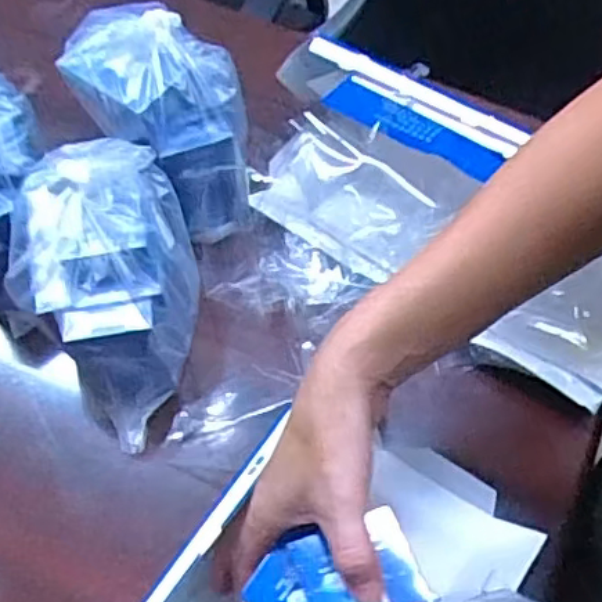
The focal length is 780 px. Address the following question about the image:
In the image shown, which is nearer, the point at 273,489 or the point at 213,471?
the point at 273,489

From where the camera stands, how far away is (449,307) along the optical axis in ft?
1.267

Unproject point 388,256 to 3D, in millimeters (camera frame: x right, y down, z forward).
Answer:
(68, -34, 604)

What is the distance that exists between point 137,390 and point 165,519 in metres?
0.094

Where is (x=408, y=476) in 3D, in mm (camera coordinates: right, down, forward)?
(75, 123, 533)

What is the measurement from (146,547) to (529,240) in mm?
314

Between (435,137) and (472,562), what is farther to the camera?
(435,137)

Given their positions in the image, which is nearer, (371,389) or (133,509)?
(371,389)

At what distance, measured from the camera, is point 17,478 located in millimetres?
558

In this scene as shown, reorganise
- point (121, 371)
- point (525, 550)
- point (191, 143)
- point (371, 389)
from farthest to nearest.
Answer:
point (191, 143) > point (121, 371) > point (525, 550) > point (371, 389)

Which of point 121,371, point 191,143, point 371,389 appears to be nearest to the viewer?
point 371,389

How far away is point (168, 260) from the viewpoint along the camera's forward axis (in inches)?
20.87

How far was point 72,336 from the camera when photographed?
0.509 m

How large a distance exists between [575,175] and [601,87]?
0.047 m

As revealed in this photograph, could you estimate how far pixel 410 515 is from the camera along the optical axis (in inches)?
20.27

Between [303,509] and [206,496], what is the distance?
0.529ft

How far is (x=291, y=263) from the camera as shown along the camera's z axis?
0.617 meters

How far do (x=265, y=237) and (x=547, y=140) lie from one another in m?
0.287

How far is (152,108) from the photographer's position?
58.9cm

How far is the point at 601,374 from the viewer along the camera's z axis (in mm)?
552

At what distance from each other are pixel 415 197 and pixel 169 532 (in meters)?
0.291

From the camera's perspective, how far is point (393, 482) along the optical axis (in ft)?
1.743

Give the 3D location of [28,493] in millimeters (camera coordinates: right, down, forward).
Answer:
(-189, 134, 549)
